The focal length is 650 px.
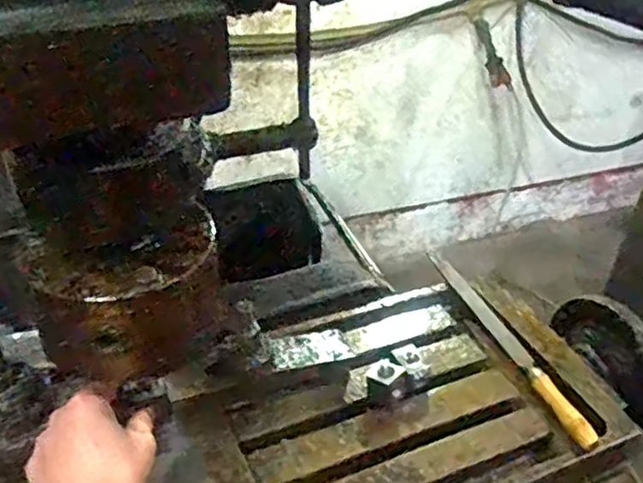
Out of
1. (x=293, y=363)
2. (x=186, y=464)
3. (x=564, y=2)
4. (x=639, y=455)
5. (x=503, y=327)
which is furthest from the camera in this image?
(x=564, y=2)

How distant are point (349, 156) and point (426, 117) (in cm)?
26.0

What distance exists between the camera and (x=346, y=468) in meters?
0.54

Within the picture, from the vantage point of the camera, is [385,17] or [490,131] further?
[490,131]

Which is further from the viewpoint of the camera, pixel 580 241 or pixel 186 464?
pixel 580 241

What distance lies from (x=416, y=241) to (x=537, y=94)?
63.7 cm

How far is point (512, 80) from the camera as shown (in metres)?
1.94

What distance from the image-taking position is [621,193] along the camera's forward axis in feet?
8.19

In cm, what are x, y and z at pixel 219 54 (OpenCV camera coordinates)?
(-5.5, -10.0, 35.1)

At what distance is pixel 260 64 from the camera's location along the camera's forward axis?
166.3cm

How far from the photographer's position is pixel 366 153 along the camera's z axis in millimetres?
2007

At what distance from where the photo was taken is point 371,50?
1785 mm

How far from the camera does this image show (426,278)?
2261 mm

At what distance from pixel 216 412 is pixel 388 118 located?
1.53 meters

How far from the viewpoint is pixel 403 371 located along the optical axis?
57.4cm

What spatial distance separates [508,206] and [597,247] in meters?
0.35

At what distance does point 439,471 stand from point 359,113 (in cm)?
148.9

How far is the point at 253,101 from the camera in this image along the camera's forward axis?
5.510 ft

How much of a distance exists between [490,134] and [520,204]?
43.5 cm

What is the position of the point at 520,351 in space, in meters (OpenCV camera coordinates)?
(0.191, 0.105, 0.624)

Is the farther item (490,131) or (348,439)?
(490,131)

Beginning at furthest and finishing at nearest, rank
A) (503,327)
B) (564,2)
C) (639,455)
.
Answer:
(564,2), (639,455), (503,327)

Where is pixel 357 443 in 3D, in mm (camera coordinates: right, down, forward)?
(30, 170, 548)
